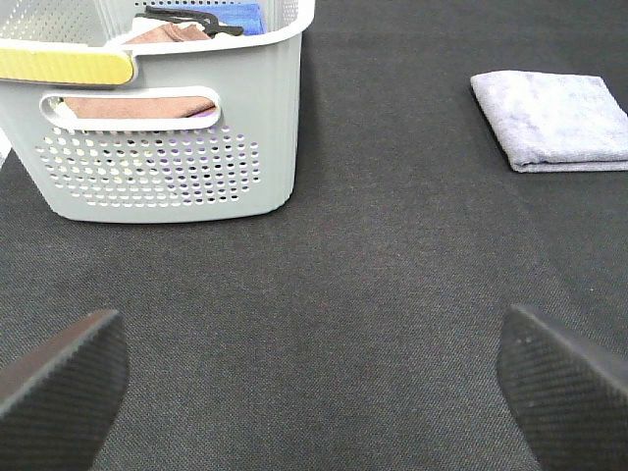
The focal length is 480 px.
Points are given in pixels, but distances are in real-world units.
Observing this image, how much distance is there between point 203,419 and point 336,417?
0.296ft

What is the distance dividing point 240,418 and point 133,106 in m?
0.26

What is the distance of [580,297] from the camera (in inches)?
15.76

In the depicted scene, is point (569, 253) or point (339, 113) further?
point (339, 113)

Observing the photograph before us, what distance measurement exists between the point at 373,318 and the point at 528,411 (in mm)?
283

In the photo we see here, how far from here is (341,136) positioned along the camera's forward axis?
1.692ft

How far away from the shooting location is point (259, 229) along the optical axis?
1.424 feet

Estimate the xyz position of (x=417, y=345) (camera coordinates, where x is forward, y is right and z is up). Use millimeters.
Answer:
(369, 80, -100)

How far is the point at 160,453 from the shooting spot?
0.32 m

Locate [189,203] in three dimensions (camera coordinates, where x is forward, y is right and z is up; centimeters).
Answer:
(41.1, -10.4, 0.9)

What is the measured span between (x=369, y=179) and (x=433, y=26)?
12.23 inches

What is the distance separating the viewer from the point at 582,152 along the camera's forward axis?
0.48 metres

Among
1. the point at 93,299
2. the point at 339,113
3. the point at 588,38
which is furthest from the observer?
the point at 588,38

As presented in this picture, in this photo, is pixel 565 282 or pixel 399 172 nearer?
pixel 565 282

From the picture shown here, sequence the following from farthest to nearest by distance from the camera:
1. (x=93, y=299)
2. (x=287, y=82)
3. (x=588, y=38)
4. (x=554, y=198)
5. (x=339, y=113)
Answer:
(x=588, y=38) → (x=339, y=113) → (x=554, y=198) → (x=93, y=299) → (x=287, y=82)

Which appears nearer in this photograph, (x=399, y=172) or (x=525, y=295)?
(x=525, y=295)

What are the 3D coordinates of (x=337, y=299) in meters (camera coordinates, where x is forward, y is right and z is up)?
(0.391, 0.020, -0.069)

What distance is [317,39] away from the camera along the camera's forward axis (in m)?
0.64

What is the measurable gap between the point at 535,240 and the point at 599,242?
0.06 metres

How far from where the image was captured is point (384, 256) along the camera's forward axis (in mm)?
418

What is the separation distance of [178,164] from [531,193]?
13.13 inches

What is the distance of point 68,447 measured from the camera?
0.09m

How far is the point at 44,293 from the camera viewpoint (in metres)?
0.39
